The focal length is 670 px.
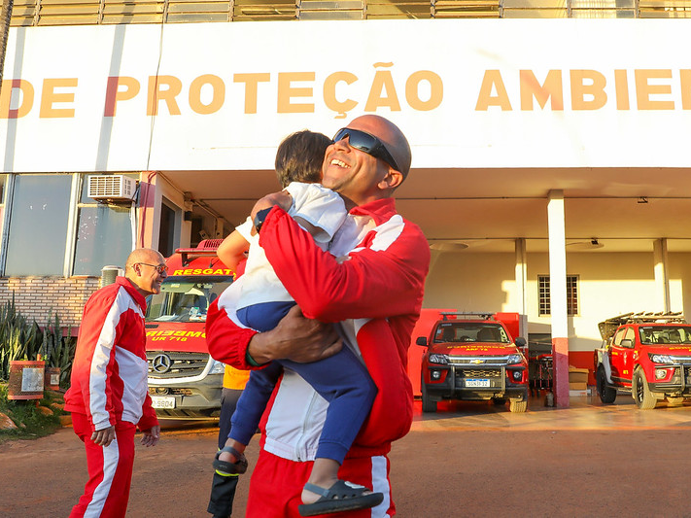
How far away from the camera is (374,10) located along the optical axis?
17.5 meters

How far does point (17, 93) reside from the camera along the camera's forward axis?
50.9 ft

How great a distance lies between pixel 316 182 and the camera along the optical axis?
2.35 m

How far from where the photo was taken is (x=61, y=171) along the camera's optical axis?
15309 mm

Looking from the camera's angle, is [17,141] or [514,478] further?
[17,141]

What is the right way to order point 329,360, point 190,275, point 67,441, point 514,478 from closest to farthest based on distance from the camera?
1. point 329,360
2. point 514,478
3. point 67,441
4. point 190,275

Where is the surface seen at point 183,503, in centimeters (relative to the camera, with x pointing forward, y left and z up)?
(564, 136, -206)

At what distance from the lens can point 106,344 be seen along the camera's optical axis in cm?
358

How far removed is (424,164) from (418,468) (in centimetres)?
870

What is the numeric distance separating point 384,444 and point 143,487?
5072 mm

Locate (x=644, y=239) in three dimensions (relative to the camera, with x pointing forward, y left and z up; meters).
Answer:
(23.61, -10.51, 0.68)

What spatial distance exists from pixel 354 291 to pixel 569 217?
19.3 m

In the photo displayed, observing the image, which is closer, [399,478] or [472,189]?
[399,478]

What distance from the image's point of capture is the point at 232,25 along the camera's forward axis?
15.6 metres

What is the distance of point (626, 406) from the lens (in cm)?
1501

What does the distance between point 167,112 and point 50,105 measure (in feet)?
9.01

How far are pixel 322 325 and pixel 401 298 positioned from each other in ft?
0.74

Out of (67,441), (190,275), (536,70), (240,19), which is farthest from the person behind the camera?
(240,19)

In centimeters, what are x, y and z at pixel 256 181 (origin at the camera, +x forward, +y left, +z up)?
(1586, 211, 184)

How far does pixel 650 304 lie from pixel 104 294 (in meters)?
24.9

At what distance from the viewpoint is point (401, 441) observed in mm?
9252

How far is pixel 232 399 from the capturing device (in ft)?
15.6

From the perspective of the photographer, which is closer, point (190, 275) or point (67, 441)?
point (67, 441)
